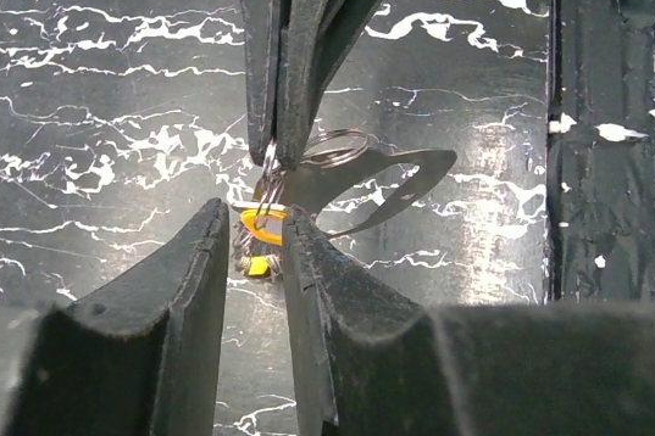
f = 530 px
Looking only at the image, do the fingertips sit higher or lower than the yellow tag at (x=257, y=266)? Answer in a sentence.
The fingertips are higher in the image.
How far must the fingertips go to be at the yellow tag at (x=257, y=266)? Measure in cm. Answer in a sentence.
Distance from the claw tips to the yellow tag at (x=257, y=266) is estimated at 21.5 cm.
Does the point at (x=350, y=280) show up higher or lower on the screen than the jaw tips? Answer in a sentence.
The point at (x=350, y=280) is lower in the image.
